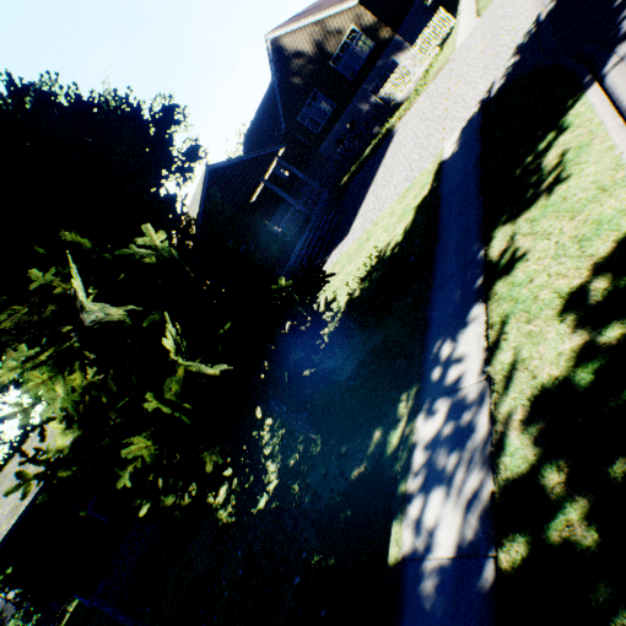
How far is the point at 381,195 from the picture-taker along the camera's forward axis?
14482 mm

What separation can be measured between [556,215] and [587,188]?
0.42 m

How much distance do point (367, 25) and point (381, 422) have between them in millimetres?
28725

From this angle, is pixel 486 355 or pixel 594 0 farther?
pixel 594 0

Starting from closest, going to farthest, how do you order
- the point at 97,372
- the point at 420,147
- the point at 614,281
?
the point at 614,281 < the point at 97,372 < the point at 420,147

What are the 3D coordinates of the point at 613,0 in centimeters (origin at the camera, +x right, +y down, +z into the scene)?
(543, -568, 698)

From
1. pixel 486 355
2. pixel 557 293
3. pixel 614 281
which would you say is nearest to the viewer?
pixel 614 281

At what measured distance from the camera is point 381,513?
4.93 meters

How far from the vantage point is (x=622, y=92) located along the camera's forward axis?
5381 millimetres

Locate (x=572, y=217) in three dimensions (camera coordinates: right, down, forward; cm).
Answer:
(306, -114, 473)

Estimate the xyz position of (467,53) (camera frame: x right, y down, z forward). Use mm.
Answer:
(6057, -10263, 15060)

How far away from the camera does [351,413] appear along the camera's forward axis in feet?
23.0

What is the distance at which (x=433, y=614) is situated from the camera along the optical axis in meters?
3.61

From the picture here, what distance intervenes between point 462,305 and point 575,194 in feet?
6.33

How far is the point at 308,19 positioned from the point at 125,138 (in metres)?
25.8

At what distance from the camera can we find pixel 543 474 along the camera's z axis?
341 centimetres

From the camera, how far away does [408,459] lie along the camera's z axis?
496 cm

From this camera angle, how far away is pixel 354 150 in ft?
96.8

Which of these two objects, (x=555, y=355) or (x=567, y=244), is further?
(x=567, y=244)

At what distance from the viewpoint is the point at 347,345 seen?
910 centimetres

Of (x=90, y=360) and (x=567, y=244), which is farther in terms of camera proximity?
(x=90, y=360)

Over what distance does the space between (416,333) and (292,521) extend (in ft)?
12.4

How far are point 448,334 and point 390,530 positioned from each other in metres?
2.58
